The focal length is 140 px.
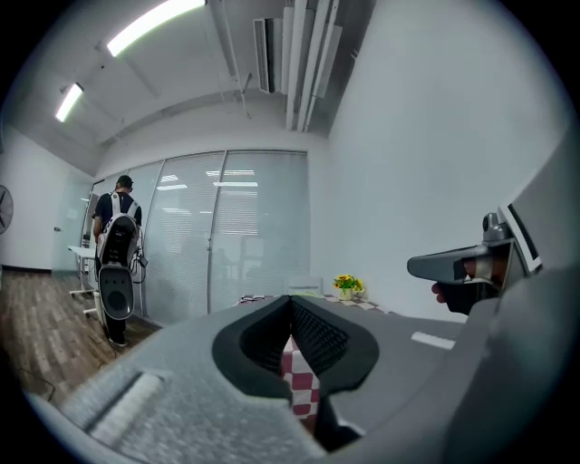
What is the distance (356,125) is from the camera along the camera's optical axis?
3.053ft

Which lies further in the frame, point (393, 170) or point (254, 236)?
point (254, 236)

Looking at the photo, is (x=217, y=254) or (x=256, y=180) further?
(x=256, y=180)

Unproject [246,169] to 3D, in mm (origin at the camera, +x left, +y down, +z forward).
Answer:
(546, -775, 1570)

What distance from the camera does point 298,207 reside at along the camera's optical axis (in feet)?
4.955

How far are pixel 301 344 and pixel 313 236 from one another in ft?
4.498

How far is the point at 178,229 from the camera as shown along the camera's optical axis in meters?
1.382

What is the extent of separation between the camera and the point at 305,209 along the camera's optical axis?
1.509 m

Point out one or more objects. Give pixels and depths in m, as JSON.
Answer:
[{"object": "flowers", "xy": [343, 285], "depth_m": 0.791}]

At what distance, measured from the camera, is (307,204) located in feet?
4.992

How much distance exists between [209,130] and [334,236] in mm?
2362

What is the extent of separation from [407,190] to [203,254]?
5.838ft

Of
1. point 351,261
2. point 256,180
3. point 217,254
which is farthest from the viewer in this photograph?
point 256,180

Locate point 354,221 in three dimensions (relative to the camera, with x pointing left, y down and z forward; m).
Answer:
(-0.504, -0.076, 1.005)

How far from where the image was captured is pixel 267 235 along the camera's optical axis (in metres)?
1.438

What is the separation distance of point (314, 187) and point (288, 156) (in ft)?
1.819

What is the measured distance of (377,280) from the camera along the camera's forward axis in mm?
688

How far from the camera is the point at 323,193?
1.528m
